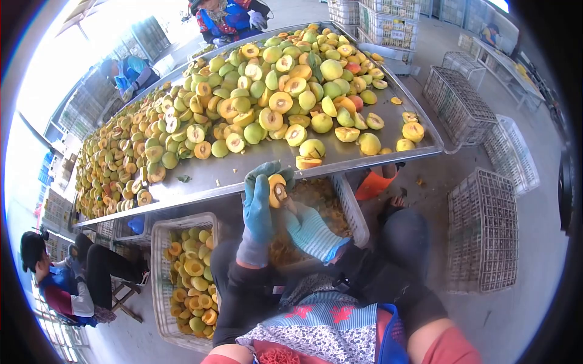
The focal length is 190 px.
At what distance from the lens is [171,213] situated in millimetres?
897

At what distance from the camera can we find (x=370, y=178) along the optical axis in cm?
60.8

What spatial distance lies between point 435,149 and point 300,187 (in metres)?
0.574

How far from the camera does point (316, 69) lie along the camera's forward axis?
0.482 meters

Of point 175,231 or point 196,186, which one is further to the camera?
point 175,231

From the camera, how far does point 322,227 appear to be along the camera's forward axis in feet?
1.041

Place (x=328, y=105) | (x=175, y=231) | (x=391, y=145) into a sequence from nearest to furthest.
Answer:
(x=328, y=105), (x=391, y=145), (x=175, y=231)

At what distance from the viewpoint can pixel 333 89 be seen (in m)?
0.466

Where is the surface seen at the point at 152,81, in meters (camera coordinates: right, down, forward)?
(-1.320, -1.034, 1.205)

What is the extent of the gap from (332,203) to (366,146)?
340 millimetres

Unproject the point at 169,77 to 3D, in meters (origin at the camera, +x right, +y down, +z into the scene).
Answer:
(-0.912, -0.847, 1.012)

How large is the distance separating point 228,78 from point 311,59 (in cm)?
28.3

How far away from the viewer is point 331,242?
29.9 centimetres

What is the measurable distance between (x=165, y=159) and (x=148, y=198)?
0.151 meters

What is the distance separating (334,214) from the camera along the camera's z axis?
0.666 m

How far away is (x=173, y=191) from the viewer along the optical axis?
21.04 inches

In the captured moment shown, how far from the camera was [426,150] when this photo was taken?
1.182ft

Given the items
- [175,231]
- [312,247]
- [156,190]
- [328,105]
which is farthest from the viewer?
[175,231]

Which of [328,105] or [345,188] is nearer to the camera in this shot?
[328,105]

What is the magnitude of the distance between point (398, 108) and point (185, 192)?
0.736m

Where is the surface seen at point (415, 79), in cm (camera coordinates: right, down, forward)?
(98.8, -85.3, 102.4)

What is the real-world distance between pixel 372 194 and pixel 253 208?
1.916 feet

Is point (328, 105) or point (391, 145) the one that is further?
point (391, 145)
